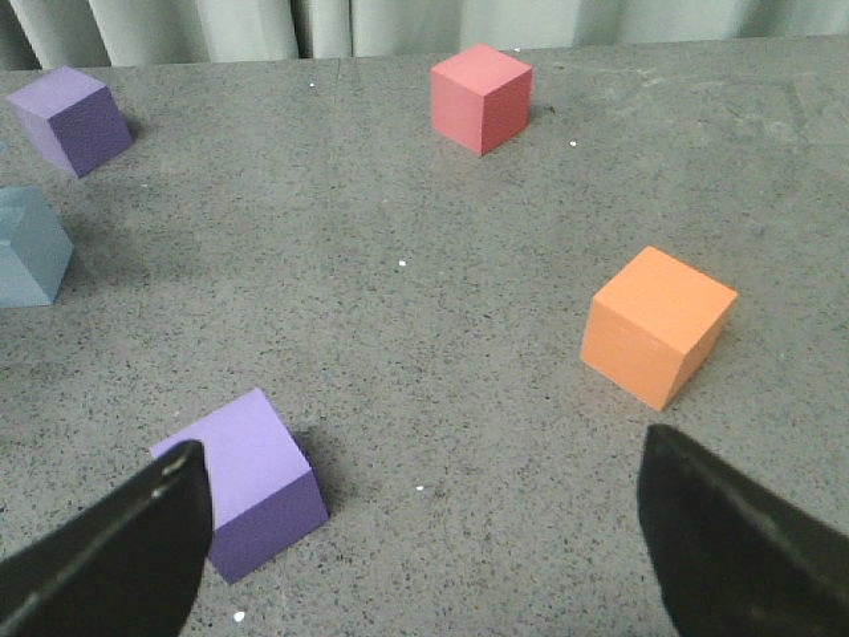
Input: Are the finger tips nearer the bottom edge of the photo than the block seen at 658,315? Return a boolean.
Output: true
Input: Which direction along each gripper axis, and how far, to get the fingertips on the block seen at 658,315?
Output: right: 13.0 cm, down: 6.6 cm, forward: 24.8 cm
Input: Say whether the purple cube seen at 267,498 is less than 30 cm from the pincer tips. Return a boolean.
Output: true
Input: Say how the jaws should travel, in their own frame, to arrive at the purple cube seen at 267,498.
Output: left: 7.6 cm, down: 12.4 cm, forward: 15.9 cm
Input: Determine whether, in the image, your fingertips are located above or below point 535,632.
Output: above
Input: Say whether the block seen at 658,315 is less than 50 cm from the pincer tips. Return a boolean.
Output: true
